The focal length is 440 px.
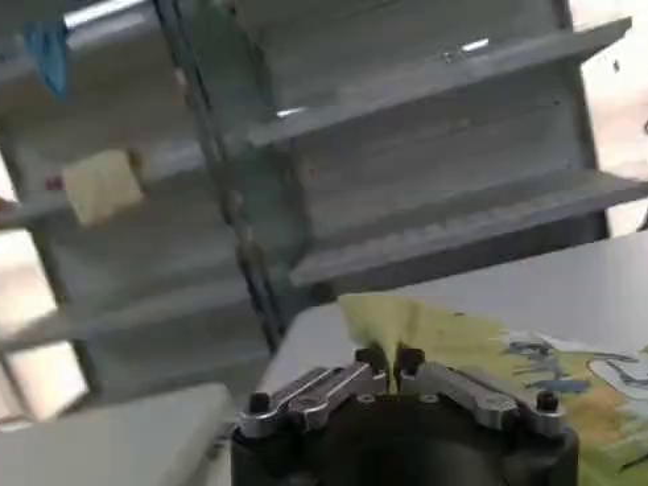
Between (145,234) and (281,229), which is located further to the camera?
(145,234)

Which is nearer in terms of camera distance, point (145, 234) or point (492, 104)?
point (492, 104)

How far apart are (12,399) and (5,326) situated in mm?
359

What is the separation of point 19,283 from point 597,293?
222.5 centimetres

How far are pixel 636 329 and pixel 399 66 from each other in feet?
3.876

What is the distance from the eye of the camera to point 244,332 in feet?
5.147

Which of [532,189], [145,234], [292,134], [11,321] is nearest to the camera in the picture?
[292,134]

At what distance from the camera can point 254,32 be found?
1.344 metres

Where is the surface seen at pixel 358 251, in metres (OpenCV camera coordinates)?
(0.093, 0.023, 1.155)

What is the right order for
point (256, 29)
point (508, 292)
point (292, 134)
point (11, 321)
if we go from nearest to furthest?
point (508, 292)
point (292, 134)
point (256, 29)
point (11, 321)

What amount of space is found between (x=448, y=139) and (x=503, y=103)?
19.5 centimetres

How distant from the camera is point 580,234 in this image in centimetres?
130.9

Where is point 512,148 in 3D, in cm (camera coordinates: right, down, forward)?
(58.8, -29.4, 131.0)

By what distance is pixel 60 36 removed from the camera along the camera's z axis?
1.119 metres

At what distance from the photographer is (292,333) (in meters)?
0.573

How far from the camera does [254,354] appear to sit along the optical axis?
1.571m

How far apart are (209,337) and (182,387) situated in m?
0.186

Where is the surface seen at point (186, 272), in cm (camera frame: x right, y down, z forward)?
(-46.9, 10.3, 154.9)

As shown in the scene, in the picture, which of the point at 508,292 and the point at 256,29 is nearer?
the point at 508,292

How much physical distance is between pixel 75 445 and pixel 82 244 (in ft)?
4.407

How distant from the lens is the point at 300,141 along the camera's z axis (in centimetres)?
141.8

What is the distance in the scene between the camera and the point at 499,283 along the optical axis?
0.520m

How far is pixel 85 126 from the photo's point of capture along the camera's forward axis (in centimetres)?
154.5
